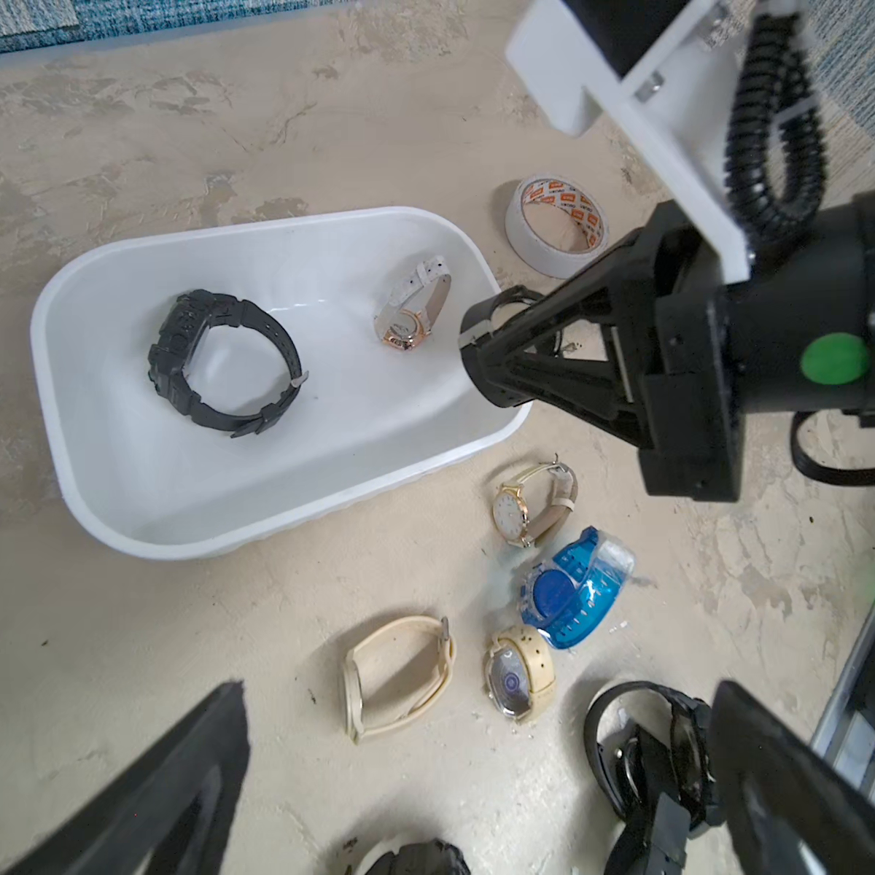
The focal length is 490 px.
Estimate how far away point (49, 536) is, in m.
0.249
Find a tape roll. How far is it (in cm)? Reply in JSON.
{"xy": [555, 262], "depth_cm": 41.2}
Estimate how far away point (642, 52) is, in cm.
12.0
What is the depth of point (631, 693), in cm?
30.7
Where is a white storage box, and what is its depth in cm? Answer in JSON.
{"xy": [176, 490], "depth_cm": 27.2}
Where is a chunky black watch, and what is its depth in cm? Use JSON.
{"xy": [200, 311], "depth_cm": 26.9}
